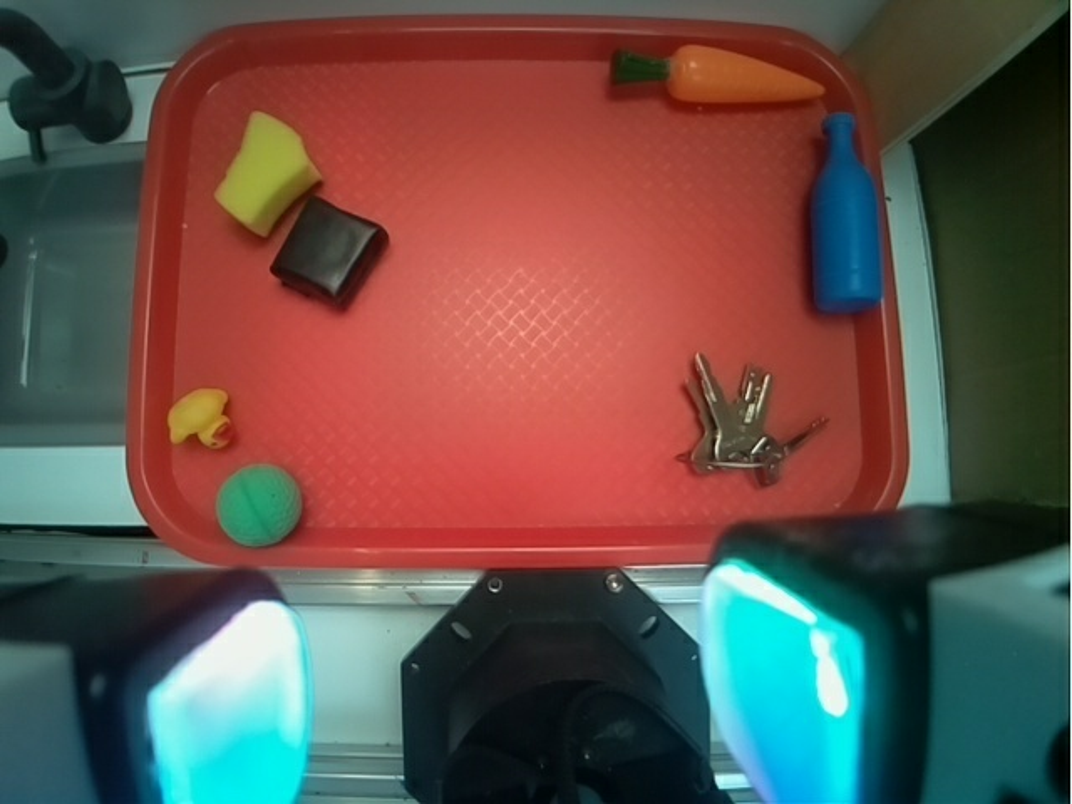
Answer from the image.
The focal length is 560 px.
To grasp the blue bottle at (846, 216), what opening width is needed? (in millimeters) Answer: 33
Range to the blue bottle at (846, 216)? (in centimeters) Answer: 27.8
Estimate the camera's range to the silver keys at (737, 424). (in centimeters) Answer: 29.2
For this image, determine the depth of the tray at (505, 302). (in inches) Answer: 11.7
